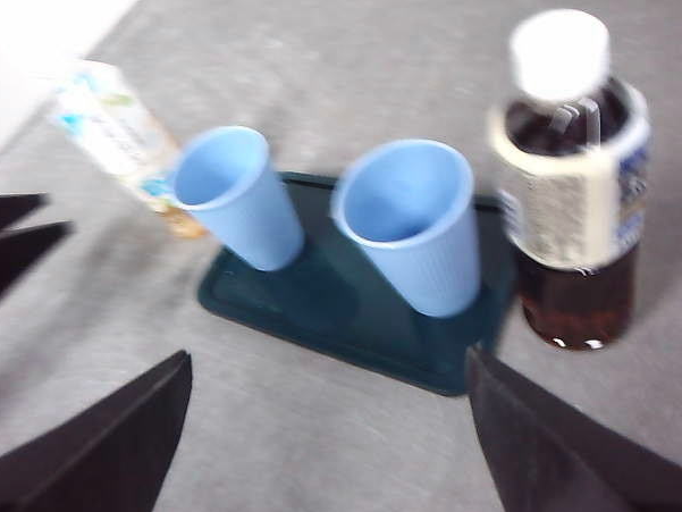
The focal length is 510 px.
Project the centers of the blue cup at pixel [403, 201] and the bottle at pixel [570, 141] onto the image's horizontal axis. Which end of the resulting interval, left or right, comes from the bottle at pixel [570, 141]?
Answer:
right
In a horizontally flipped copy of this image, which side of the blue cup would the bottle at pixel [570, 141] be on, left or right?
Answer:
left
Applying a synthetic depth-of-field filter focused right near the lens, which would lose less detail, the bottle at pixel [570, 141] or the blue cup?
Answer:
the bottle
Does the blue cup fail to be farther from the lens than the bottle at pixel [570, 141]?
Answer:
no
